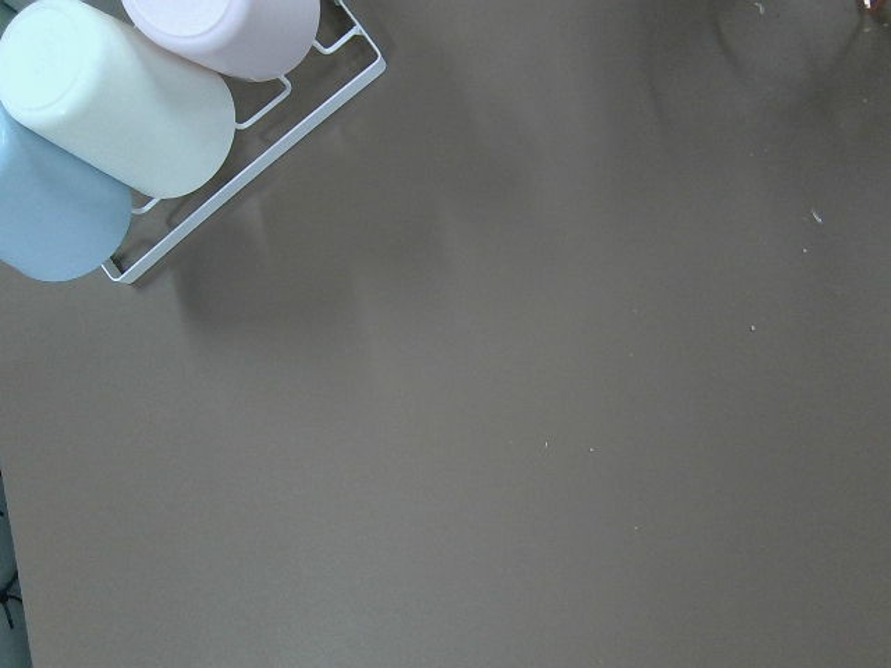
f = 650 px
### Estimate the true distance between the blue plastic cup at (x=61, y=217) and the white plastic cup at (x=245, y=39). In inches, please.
roughly 4.9 inches

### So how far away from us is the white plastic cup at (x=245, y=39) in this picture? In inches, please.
roughly 11.0 inches

